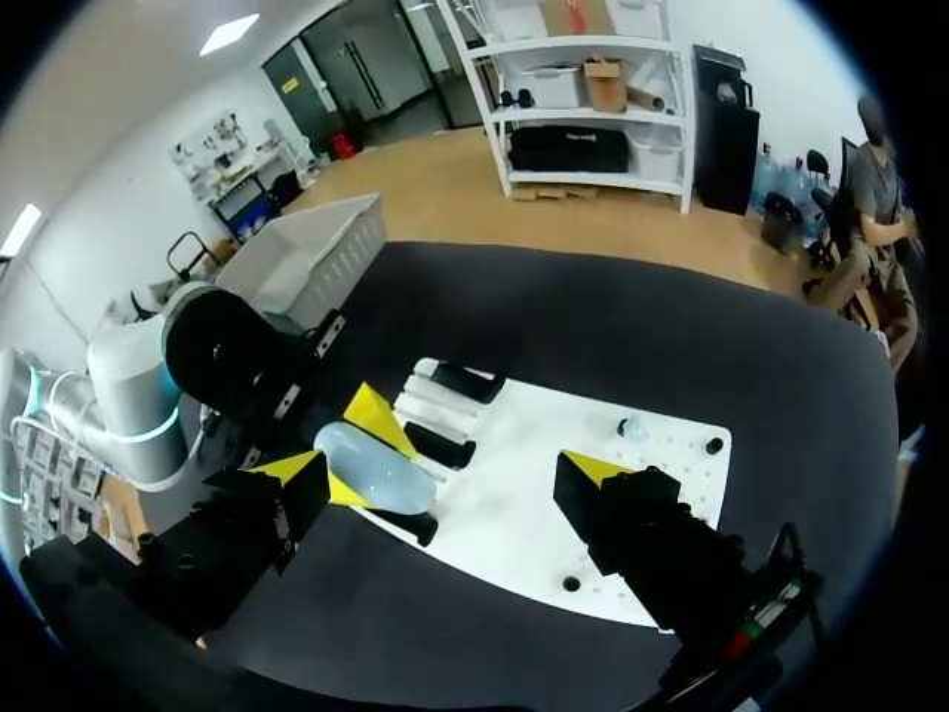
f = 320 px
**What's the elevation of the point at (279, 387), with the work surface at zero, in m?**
0.124 metres

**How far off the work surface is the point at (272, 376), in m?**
0.128 metres

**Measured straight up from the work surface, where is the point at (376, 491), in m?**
0.133 metres

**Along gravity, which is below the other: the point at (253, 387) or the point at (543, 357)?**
The point at (543, 357)

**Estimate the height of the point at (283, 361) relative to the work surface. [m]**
0.128 metres

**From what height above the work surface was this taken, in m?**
0.243 metres

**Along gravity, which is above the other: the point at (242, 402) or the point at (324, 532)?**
The point at (242, 402)

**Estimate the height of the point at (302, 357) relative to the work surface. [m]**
0.125 metres

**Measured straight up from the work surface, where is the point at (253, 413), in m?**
0.127 metres

